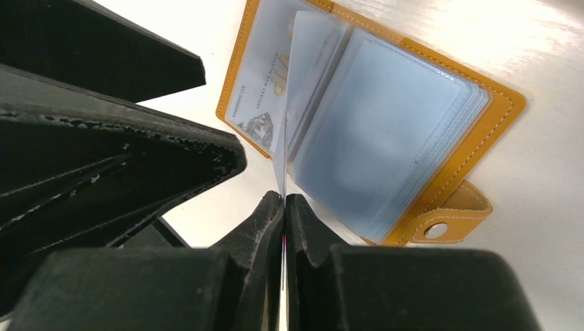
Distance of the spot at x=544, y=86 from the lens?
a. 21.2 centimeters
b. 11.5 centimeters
b
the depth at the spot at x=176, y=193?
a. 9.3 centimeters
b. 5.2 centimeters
a
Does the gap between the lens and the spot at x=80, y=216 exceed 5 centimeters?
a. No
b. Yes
b
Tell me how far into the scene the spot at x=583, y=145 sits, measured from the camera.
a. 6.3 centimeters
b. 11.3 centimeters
b
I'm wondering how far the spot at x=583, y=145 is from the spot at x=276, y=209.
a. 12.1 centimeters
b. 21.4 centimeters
a
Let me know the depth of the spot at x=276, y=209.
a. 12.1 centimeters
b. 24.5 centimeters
a
